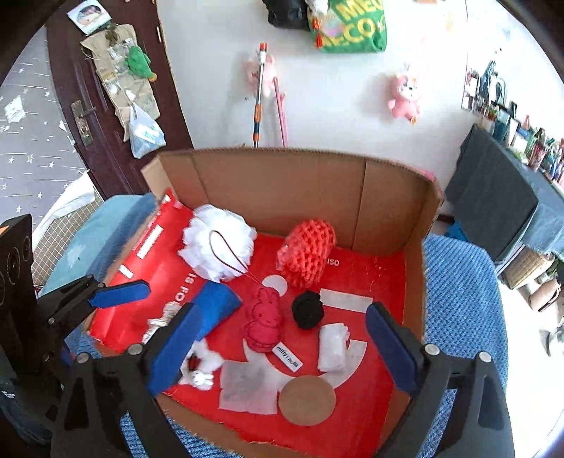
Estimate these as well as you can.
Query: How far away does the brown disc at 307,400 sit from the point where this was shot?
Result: approx. 7 inches
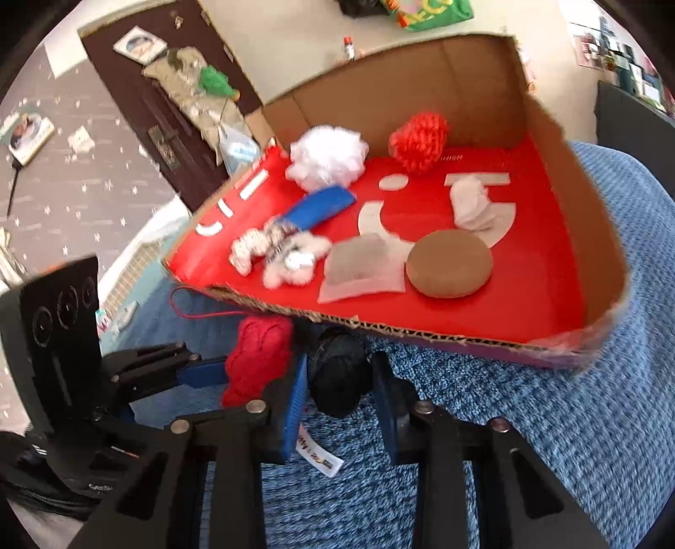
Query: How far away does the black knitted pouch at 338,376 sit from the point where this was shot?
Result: approx. 4 inches
